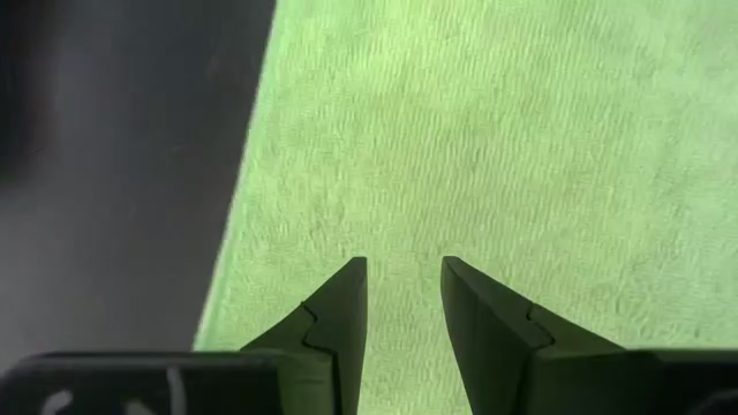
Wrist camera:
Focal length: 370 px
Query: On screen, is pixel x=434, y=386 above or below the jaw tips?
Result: below
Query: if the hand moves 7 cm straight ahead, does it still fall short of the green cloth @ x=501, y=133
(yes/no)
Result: no
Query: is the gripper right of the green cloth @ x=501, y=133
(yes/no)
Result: no
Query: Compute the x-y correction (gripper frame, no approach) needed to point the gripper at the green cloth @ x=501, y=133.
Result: right 3.8 cm, up 3.5 cm
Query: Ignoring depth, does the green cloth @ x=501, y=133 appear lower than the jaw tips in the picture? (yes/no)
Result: no
